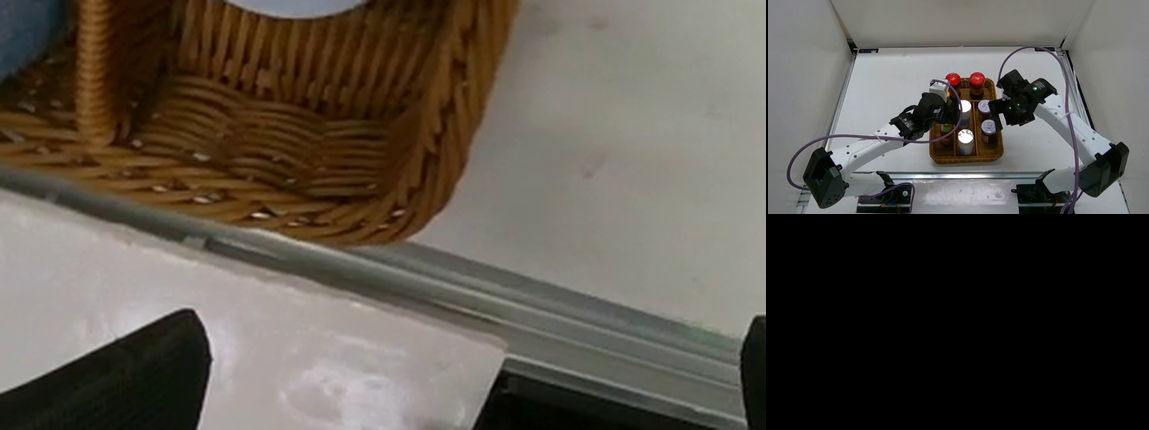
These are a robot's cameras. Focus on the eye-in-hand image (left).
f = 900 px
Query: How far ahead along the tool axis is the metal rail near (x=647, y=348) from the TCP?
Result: Around 4.7 inches to go.
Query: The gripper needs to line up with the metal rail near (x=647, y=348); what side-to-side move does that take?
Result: Estimate: 2.5 inches right.
